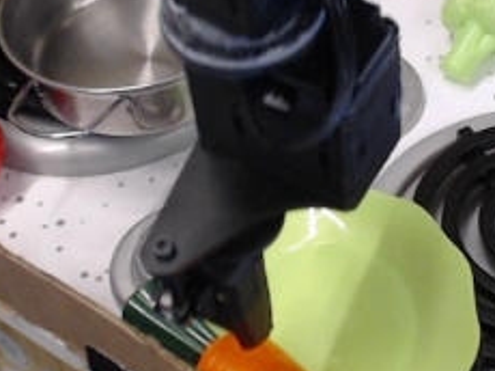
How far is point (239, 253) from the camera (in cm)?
33.4
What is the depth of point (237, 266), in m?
0.332
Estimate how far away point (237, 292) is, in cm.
33.1
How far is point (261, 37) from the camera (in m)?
0.295
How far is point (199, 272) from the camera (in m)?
0.330
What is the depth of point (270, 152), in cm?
32.4
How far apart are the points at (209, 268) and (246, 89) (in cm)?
5.1
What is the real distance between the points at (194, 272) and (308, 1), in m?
0.077
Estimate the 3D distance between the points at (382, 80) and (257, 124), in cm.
3.3
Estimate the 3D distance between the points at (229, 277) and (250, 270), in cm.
0.7
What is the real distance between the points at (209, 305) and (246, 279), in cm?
1.5
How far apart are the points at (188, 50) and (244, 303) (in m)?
0.076
